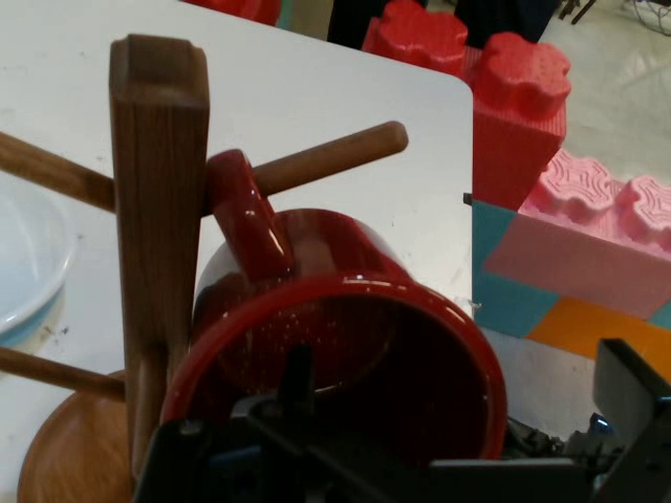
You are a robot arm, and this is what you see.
How wide is the handle at x=243, y=214, for grasping purposes? In millimetres, please.
15 millimetres

How far back from the lens is the handle at x=243, y=214? In millimetres, please.
173 millimetres

What's the camera's distance to the red mug? In millimetres, please.
246 millimetres

